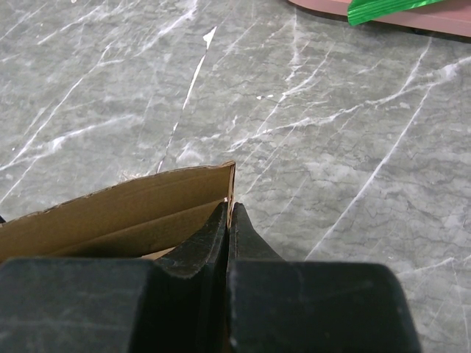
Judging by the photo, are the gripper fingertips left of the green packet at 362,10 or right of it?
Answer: Left
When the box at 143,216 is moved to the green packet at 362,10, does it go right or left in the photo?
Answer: Right
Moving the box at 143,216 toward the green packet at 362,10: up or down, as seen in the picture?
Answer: Up
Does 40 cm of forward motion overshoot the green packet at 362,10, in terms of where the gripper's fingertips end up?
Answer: Yes
